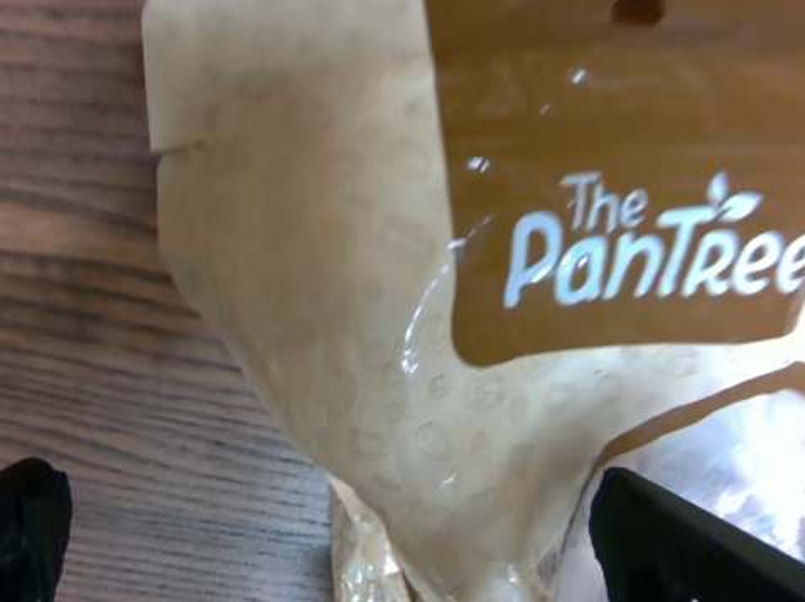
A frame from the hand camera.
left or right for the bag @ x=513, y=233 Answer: Right
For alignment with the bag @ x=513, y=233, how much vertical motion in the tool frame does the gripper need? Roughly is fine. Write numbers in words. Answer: Up five centimetres
